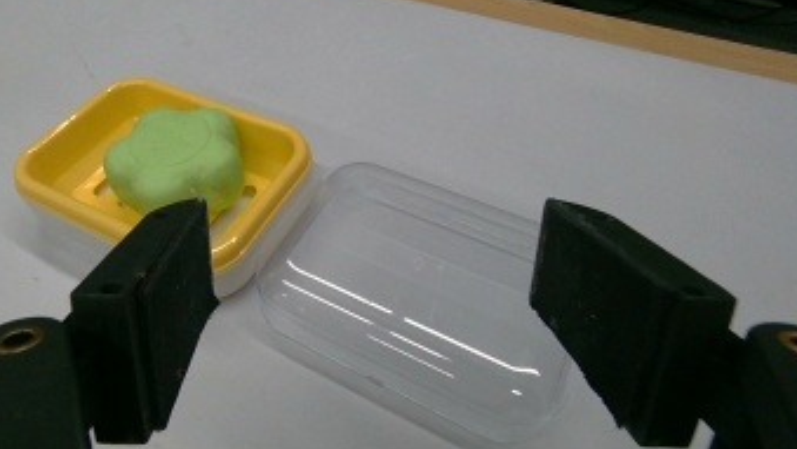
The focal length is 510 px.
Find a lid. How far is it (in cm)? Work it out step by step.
Position in the image: (419, 295)
Edges: (297, 231), (569, 370)
Span in the image = √((569 - 297)² + (370 - 231)²) = 305 px
Actual span ≈ 13.5 cm
Distance = focal length · actual span / span in the image = 510 · 13.5 / 305 = 22.6 cm
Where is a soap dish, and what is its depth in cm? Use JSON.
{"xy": [67, 163], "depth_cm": 26.6}
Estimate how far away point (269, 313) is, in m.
0.228
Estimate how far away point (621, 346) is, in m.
0.075
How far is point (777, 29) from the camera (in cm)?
154.7
